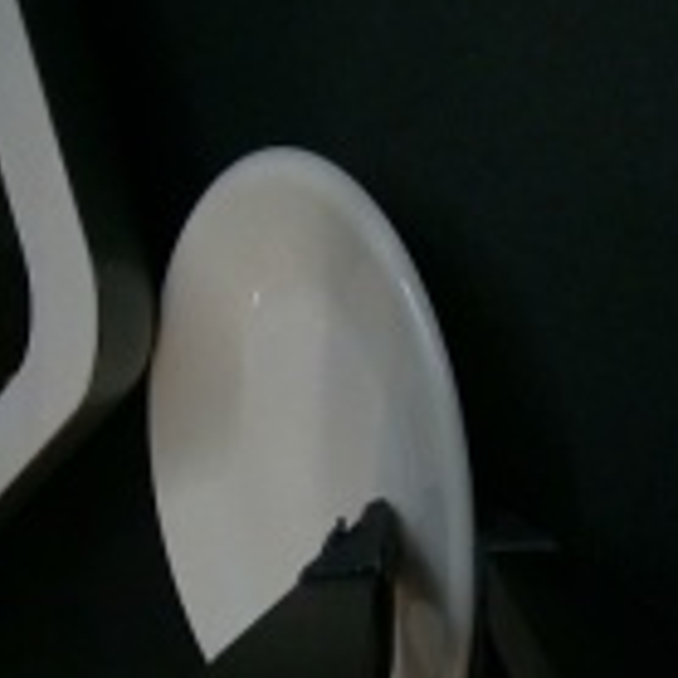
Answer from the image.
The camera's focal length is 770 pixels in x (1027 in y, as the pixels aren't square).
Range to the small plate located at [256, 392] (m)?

0.166

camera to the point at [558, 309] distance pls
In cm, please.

12.9

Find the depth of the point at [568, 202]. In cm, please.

12.8

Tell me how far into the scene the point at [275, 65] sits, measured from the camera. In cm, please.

16.8

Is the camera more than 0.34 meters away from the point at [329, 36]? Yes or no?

no

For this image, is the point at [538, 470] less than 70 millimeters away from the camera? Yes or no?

no

